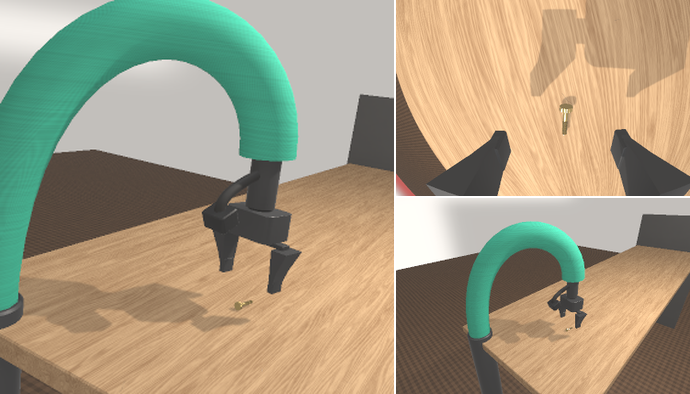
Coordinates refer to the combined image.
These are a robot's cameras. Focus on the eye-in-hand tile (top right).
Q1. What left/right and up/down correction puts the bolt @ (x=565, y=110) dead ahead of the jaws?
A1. 0.2 in to the right and 0.4 in up, then it's aligned.

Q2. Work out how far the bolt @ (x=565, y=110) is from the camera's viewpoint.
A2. The bolt @ (x=565, y=110) sits about 5.3 in away.

